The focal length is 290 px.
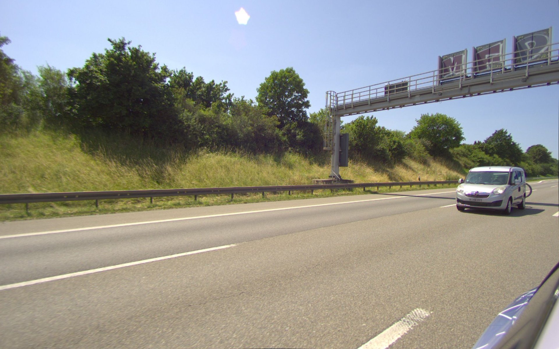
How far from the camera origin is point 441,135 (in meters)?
51.4

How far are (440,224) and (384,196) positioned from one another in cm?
1038

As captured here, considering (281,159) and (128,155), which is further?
(281,159)

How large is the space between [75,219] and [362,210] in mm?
9818

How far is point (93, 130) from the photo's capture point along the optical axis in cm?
1874

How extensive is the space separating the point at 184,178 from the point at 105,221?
904 centimetres

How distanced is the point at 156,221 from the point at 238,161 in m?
13.7

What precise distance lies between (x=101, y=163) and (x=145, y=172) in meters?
2.29

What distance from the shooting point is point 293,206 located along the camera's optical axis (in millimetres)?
12503

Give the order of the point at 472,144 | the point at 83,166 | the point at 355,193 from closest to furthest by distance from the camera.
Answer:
the point at 83,166, the point at 355,193, the point at 472,144

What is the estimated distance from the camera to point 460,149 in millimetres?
60282

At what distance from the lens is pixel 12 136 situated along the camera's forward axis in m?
15.3

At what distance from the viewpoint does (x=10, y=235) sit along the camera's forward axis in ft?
21.8

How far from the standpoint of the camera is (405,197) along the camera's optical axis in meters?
18.0

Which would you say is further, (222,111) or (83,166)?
(222,111)

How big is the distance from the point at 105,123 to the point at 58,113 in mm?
2986

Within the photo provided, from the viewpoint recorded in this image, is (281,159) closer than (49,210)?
No

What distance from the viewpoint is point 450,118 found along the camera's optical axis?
171 feet

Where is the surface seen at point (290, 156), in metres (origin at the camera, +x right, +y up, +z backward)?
(1.36, 1.29, -26.52)

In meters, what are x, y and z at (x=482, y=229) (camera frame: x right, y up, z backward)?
(5.52, -1.49, -7.71)

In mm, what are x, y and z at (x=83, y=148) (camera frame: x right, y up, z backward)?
(-11280, 1308, -16957)

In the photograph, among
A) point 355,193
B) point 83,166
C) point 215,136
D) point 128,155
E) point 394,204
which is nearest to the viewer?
point 394,204

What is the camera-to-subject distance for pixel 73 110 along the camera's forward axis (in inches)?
717
